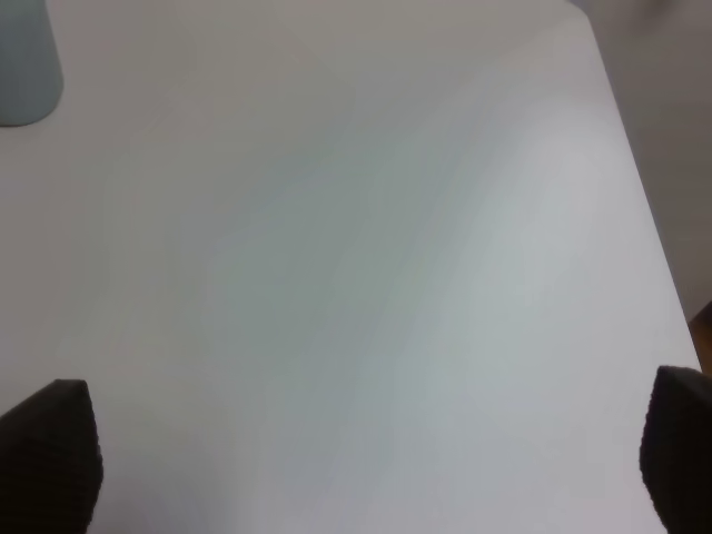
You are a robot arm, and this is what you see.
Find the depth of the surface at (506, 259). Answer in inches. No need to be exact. Around 17in.
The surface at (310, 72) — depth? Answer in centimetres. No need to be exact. Around 48cm.
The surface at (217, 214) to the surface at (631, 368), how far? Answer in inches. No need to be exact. Around 10in.
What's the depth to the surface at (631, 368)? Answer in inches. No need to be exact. Around 16in.
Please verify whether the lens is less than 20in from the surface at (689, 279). No.
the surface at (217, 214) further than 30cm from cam Yes.
